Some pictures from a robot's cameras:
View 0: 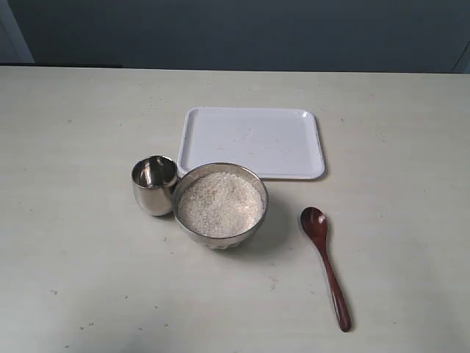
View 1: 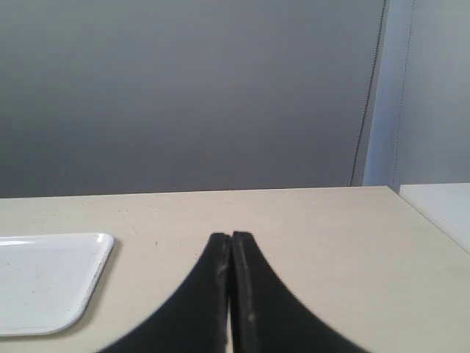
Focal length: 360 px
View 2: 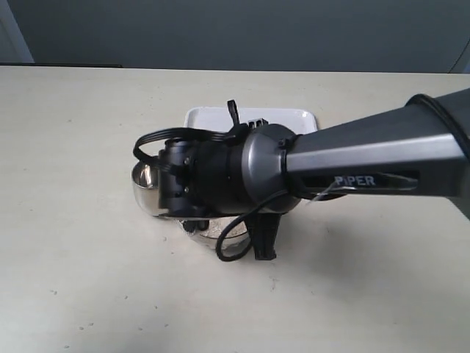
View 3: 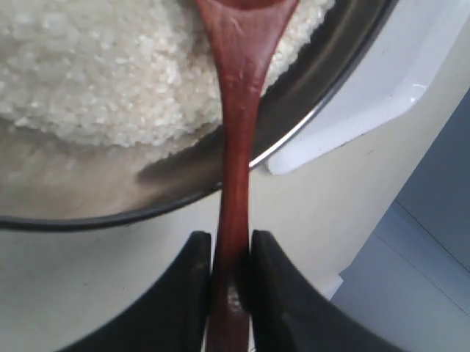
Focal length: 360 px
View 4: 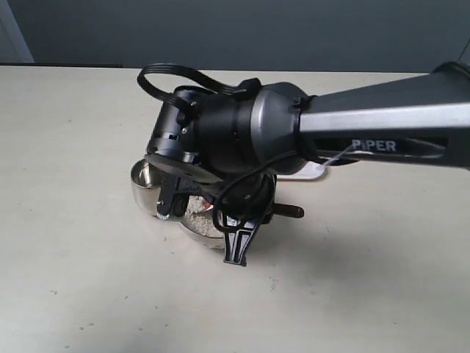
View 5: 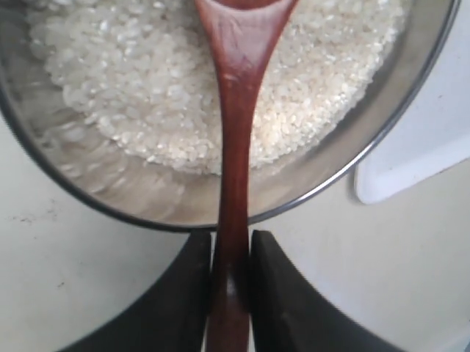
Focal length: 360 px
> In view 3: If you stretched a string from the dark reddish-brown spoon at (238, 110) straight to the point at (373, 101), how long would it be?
Around 23.6 cm, point to point.
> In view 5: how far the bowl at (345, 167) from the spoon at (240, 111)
About 6.3 cm apart.
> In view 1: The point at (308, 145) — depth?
It's 99.4 cm away.
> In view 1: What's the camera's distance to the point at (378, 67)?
About 93.2 cm.
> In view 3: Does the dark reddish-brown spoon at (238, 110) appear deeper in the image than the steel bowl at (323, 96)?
no
